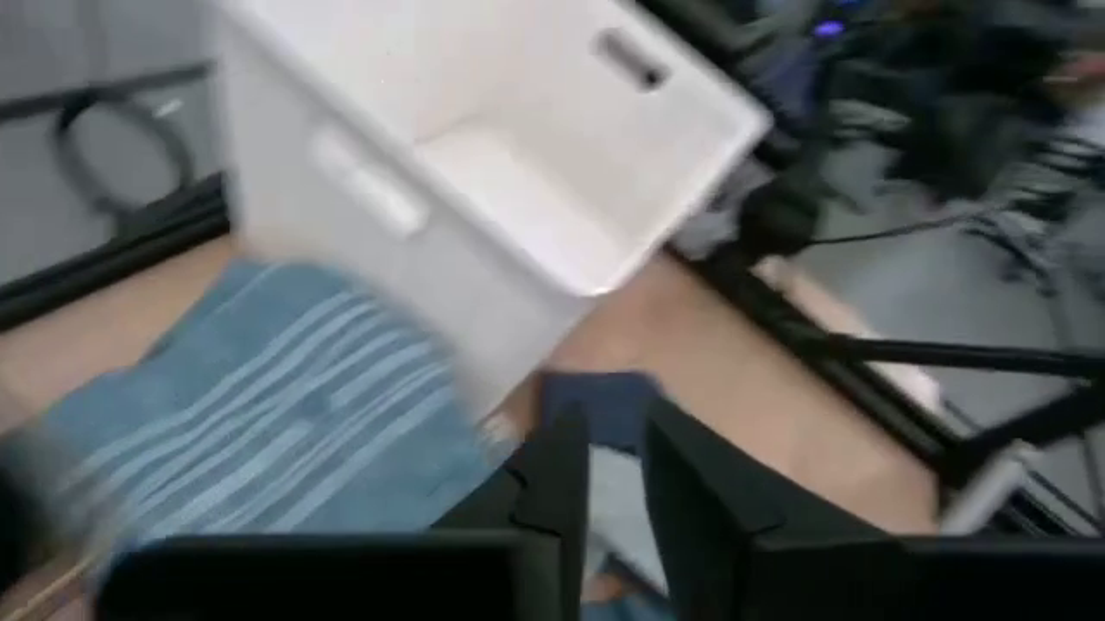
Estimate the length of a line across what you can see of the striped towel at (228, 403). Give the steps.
True size ≈ 20.5 cm
Edges: (46, 417), (452, 386)
Size in pixels = √((452 − 46)² + (417 − 386)²) = 407 px
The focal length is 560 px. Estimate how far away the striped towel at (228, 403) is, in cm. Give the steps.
Distance = focal length × true size / size in pixels = 560 × 20.5 / 407 = 28.2 cm
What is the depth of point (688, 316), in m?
0.66
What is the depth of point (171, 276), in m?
0.42
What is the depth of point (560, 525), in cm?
6.1
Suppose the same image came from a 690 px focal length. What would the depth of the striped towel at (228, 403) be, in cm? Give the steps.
Distance = focal length × true size / size in pixels = 690 × 20.5 / 407 = 34.8 cm
